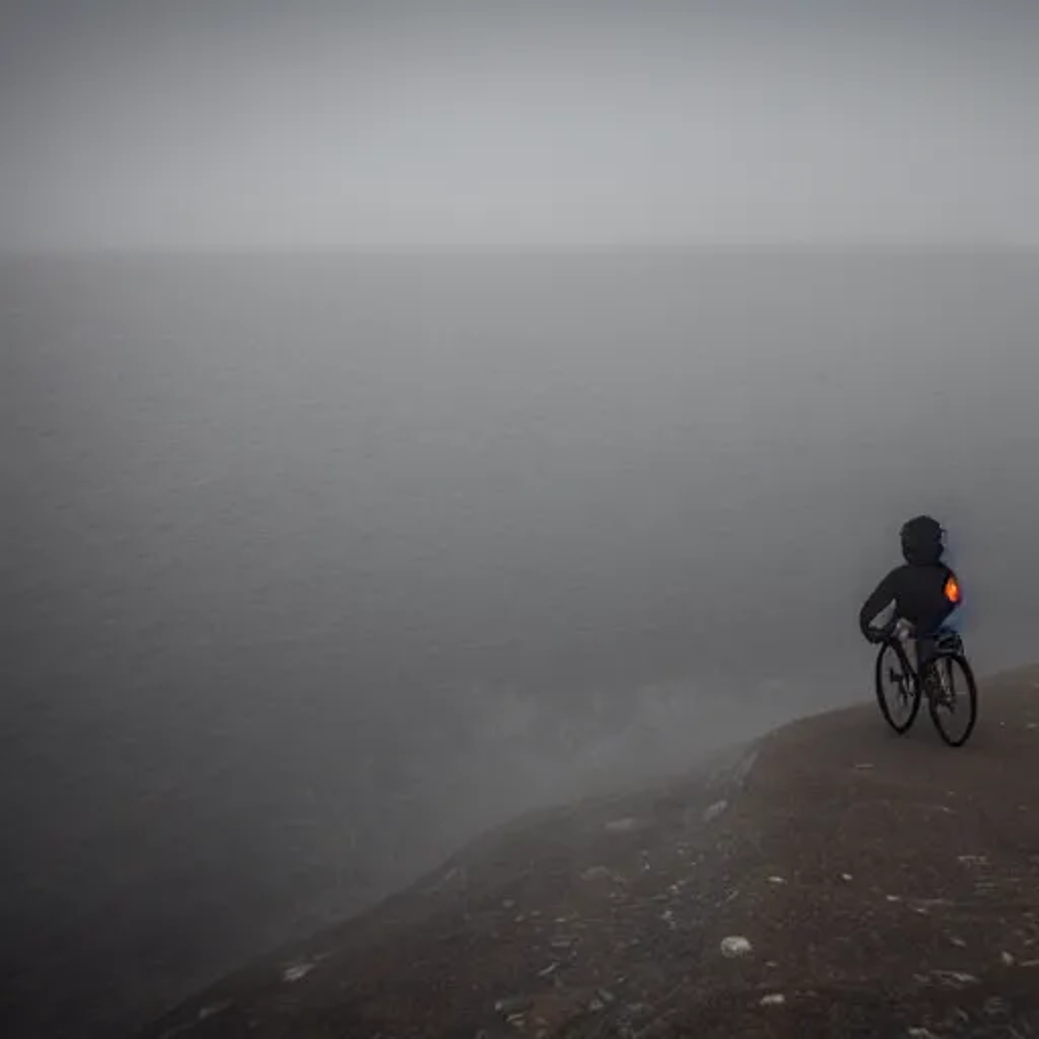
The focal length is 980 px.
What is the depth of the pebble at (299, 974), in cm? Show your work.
Edges: (282, 978), (313, 965)
True size ≈ 39.2 cm
Apparent size = √((313 - 282)² + (978 - 965)²) = 34 px
Depth = focal length × true size / apparent size = 980 × 39.2 / 34 = 1129.9 cm
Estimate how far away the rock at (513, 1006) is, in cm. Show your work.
Edges: (493, 1008), (532, 1001)
True size ≈ 35.4 cm
Apparent size = √((532 - 493)² + (1008 - 1001)²) = 40 px
Depth = focal length × true size / apparent size = 980 × 35.4 / 40 = 867.3 cm
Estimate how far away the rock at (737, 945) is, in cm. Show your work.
Edges: (719, 946), (752, 946)
True size ≈ 28.6 cm
Apparent size = 752 - 719 = 33 px
Depth = focal length × true size / apparent size = 980 × 28.6 / 33 = 849.3 cm
